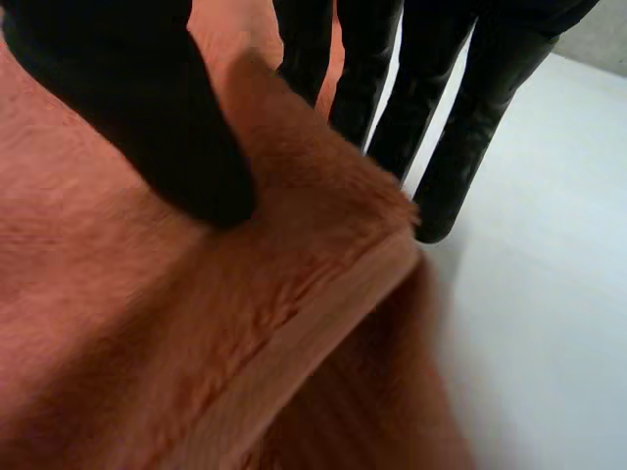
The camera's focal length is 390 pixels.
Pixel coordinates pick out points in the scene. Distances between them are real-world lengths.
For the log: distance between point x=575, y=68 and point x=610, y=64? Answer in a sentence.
They're about 8.0 centimetres apart.
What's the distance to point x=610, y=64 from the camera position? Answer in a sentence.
Point x=610, y=64 sits about 54.1 centimetres away.
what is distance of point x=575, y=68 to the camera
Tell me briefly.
Somewhere near 51.0 centimetres.
